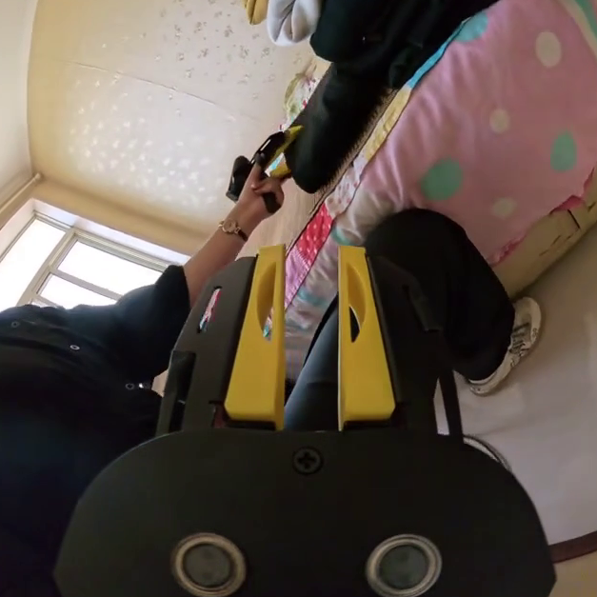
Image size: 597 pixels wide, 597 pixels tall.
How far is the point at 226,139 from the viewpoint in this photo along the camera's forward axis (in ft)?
5.608

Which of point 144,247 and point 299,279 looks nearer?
point 299,279

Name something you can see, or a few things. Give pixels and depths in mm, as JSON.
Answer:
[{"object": "bed", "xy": [516, 122], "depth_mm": 191}]

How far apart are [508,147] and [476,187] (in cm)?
6.8

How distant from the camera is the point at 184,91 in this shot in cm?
139.2

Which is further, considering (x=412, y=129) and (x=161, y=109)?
(x=161, y=109)

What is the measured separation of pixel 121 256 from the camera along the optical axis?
2228 mm

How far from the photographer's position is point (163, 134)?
1.651 m

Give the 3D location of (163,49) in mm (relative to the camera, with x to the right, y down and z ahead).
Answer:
(-924, -1564, 1123)

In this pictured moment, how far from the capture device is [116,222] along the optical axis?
211.5 cm

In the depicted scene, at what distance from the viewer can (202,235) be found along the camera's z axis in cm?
247.0

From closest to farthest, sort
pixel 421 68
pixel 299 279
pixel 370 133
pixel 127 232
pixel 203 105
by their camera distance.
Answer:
pixel 421 68 < pixel 370 133 < pixel 299 279 < pixel 203 105 < pixel 127 232

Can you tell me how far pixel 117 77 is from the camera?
123.0 centimetres

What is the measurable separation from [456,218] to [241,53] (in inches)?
69.12

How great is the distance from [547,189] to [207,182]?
2242mm

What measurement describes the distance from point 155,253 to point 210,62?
171.5 centimetres

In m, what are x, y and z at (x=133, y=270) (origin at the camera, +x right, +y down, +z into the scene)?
(-1.549, -0.213, 2.250)

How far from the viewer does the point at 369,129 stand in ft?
1.028
